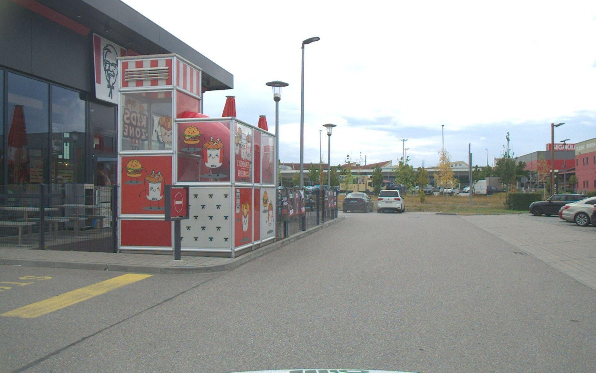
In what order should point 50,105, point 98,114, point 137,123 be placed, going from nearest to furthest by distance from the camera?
point 137,123, point 50,105, point 98,114

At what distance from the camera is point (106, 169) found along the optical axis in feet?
74.4

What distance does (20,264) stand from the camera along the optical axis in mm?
8835

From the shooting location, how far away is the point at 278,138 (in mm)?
13825

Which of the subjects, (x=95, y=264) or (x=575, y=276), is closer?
(x=95, y=264)

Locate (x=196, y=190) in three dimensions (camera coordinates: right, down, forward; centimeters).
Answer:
(-204, 13, 964)

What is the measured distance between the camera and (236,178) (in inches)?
415

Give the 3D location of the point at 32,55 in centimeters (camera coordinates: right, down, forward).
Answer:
(-735, -330, 1361)

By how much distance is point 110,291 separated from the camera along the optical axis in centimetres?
693

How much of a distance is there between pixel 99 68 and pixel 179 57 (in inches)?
296

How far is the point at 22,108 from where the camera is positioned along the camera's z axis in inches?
731

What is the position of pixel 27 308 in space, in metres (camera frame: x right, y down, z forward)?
(-3.31, 1.43, 6.03)

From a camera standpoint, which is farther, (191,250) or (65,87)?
(65,87)

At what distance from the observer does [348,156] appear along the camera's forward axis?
46612 mm

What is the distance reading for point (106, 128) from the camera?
1692 cm

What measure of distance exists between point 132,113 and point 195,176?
1.78 m

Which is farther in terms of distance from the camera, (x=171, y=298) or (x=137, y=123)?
(x=137, y=123)

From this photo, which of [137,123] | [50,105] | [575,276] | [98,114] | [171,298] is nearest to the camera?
[171,298]

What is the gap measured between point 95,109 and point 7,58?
12.6ft

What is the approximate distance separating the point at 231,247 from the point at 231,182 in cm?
117

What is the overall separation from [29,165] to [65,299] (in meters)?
14.2

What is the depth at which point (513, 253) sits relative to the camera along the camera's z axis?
40.9ft

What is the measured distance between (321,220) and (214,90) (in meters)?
9.75
